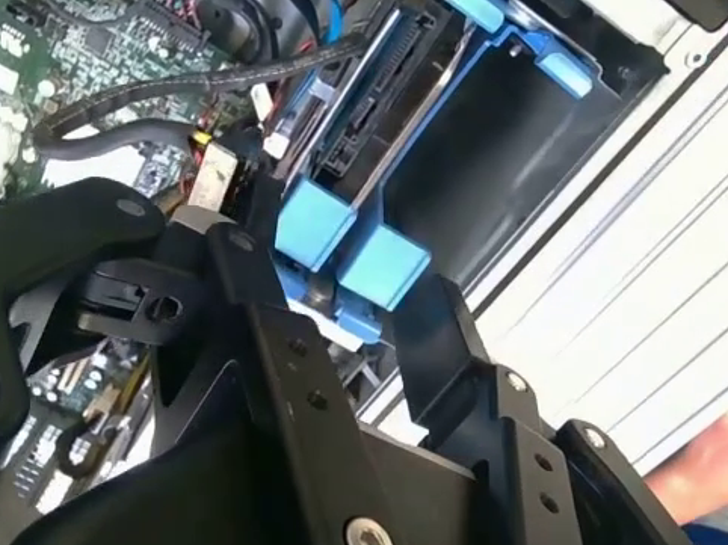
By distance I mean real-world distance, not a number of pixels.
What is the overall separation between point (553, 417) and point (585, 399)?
25 millimetres

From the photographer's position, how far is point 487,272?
0.638ft

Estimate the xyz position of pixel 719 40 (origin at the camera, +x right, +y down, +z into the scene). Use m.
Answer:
(0.091, -0.059, 0.157)

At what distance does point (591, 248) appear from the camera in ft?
1.207

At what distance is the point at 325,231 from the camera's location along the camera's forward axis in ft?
0.643

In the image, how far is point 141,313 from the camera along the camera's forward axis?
10.1cm

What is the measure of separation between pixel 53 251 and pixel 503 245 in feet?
0.482

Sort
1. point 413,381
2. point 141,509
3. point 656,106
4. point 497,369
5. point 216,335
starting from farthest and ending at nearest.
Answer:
point 656,106 → point 413,381 → point 497,369 → point 216,335 → point 141,509

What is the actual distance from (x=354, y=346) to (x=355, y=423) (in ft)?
0.450

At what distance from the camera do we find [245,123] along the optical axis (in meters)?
0.287

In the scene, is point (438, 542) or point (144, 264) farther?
point (144, 264)

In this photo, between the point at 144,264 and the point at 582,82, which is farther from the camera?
the point at 582,82

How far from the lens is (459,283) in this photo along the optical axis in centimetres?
20.9

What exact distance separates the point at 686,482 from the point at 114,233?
25.62 inches

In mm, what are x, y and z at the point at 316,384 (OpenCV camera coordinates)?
(-7, 16, 85)

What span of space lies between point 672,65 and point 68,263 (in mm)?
154

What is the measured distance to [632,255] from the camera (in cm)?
36.8

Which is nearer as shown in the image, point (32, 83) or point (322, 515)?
point (322, 515)

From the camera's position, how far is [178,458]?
2.82 inches

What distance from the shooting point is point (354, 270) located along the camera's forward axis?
0.204 metres

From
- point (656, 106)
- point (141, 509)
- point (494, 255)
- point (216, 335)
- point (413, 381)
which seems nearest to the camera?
point (141, 509)

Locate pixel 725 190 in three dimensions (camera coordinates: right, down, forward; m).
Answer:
(0.204, -0.046, 0.347)
